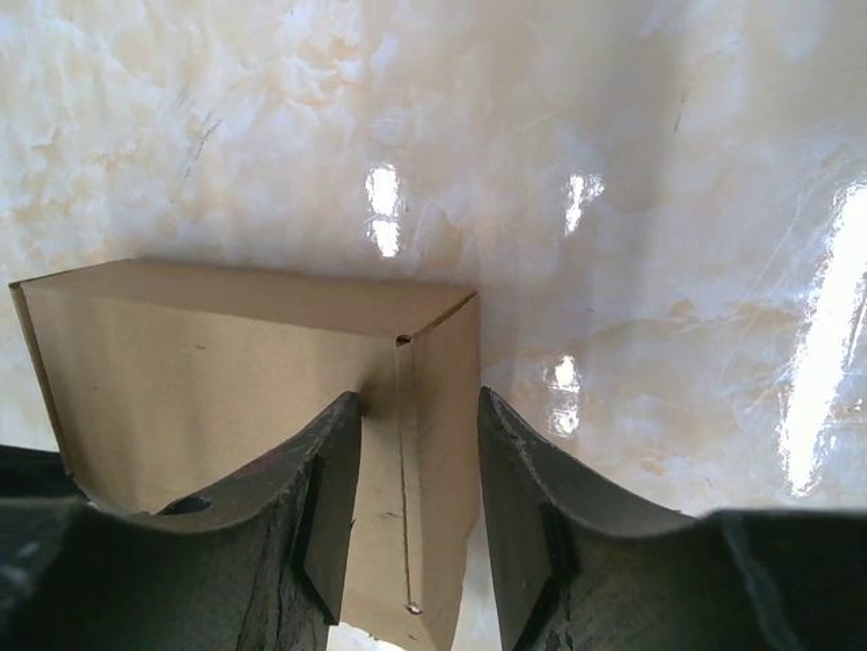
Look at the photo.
> Is the cardboard located at (x=179, y=369) positioned less than 20 cm from the arm's fingertips? Answer yes or no.
Yes
